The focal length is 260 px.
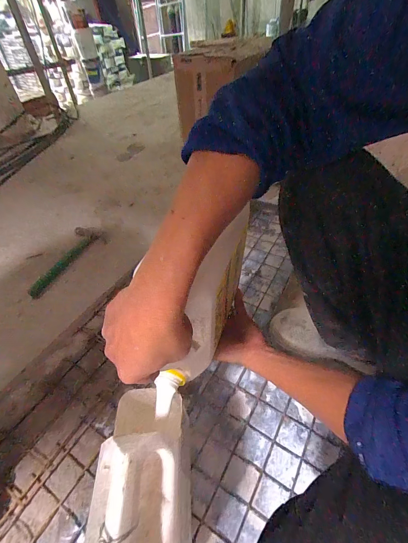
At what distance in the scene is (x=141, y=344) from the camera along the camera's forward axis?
0.22 metres

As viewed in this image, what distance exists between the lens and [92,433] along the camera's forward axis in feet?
1.73

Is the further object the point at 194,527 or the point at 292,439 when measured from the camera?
the point at 292,439

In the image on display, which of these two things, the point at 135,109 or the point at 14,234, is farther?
the point at 135,109

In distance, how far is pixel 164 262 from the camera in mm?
211

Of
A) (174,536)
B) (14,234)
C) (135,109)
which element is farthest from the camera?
(135,109)

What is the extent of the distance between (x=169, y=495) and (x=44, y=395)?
0.45m

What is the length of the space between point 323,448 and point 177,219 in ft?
1.68

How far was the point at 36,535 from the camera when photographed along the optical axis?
1.421 ft

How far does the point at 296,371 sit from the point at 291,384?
19 mm

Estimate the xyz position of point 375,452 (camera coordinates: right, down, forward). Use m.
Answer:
(0.157, 0.166, 0.242)

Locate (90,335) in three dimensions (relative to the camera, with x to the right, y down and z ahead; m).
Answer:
(-0.284, 0.161, 0.662)

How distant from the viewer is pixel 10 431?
53.8 centimetres

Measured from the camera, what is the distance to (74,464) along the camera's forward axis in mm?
494

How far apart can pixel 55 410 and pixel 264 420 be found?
0.44 metres

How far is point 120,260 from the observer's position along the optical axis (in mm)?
851

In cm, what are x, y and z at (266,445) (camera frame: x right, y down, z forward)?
(11.9, 33.1, 50.1)

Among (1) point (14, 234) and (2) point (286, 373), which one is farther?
(1) point (14, 234)

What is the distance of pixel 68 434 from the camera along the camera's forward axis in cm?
52.9

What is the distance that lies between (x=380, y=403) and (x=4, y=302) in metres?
0.92

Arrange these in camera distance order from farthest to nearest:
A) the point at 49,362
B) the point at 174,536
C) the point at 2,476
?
the point at 49,362 → the point at 2,476 → the point at 174,536

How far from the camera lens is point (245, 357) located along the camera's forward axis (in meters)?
0.42

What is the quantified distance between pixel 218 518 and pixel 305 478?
0.16m
